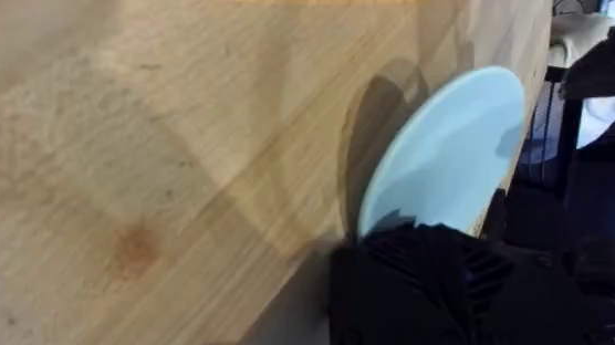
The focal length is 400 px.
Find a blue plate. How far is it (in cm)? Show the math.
Location: (446, 161)
Opposite edges: (412, 220), (503, 67)
Size in the image = sqrt((503 - 412)**2 + (220 - 67)**2) = 178 px
Real size ~ 7.8 cm
Distance from the camera = focal length * real size / size in the image = 400 * 7.8 / 178 = 17.5 cm
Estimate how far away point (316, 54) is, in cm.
13.7
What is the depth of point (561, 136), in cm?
117.4
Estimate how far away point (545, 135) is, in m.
1.241
